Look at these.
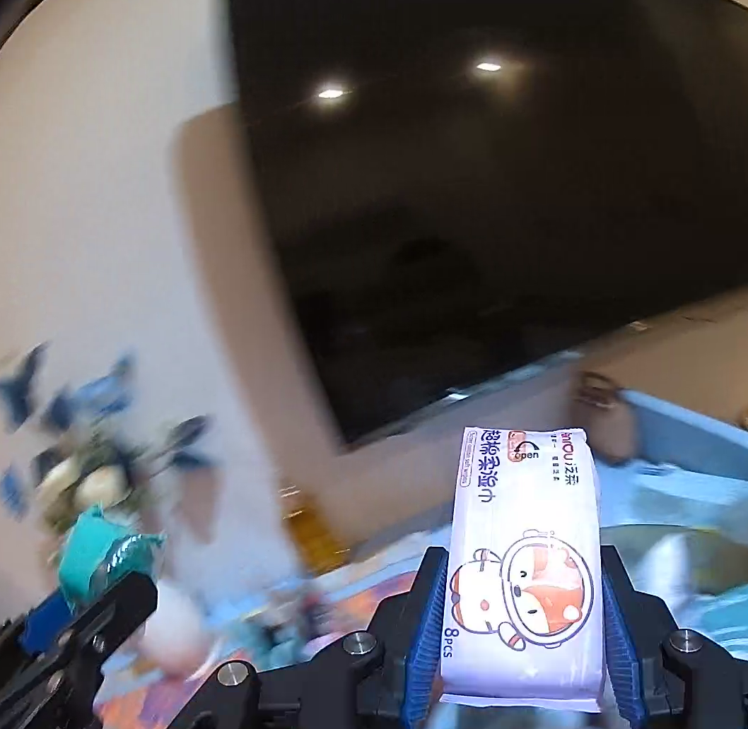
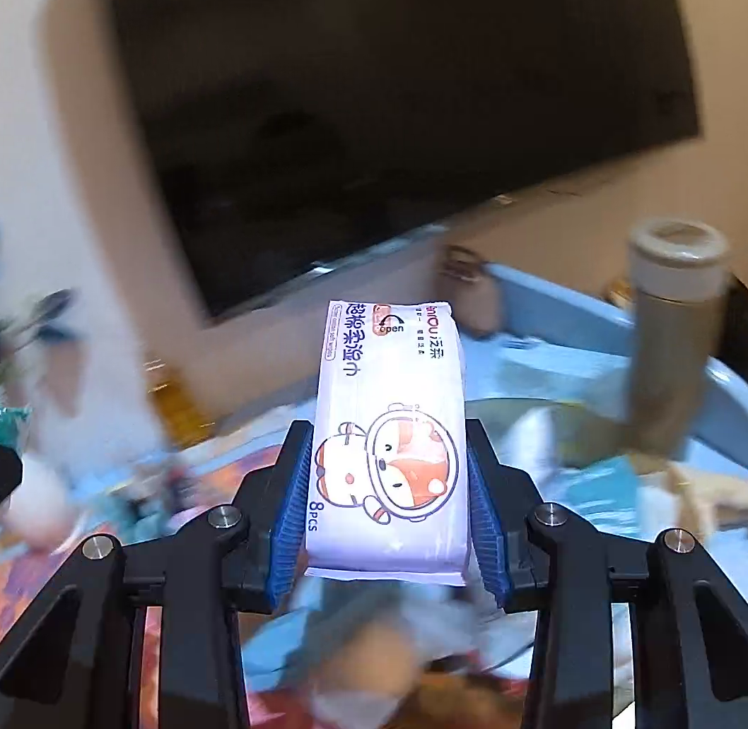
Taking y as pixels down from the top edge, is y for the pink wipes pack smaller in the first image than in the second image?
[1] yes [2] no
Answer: 2
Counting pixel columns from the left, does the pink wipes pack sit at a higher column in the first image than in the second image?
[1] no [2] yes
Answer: 2
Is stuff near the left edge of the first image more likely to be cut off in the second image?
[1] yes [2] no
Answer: 1
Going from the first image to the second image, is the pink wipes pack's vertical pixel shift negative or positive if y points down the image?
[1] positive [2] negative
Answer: 2
